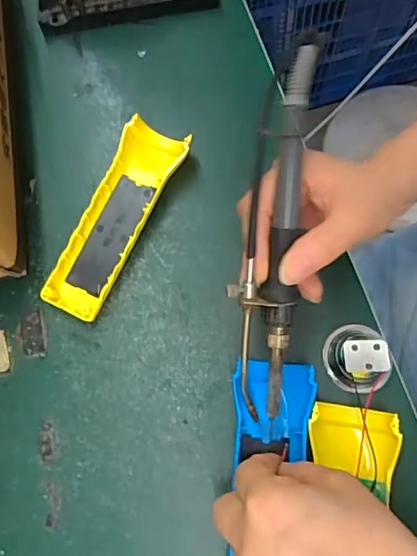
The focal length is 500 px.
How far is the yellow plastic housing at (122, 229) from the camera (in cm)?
36.3
